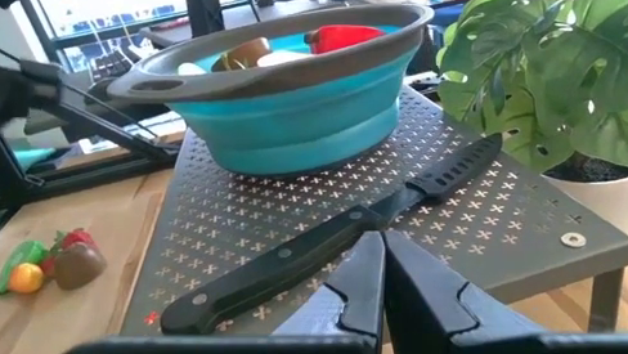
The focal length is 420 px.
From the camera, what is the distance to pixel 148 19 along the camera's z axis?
10.909 ft

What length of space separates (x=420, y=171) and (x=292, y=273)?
0.111 meters

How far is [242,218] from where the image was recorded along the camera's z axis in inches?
9.66

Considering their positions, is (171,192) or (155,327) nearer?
(155,327)

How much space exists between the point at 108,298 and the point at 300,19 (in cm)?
32.9

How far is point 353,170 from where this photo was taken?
26.8 cm

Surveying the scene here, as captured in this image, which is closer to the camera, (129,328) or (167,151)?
(129,328)

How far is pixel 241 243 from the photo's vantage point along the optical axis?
0.222 m

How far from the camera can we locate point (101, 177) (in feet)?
2.291

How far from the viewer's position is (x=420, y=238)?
19.4 cm

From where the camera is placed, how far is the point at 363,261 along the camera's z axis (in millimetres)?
83

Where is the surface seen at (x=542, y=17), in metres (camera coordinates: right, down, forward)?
(0.144, -0.100, 0.249)

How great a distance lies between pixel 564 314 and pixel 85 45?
379.7 cm

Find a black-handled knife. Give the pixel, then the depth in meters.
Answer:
(313,251), 0.186 meters

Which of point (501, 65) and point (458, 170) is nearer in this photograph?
point (458, 170)

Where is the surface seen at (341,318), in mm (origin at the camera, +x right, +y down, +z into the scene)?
(4, 21, 62)

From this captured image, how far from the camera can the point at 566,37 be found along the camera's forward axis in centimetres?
23.2

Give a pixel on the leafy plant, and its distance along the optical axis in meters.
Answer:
[584, 58], 0.224 meters

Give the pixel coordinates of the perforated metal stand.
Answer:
[508, 220]

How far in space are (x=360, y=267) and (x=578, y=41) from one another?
22.7 cm
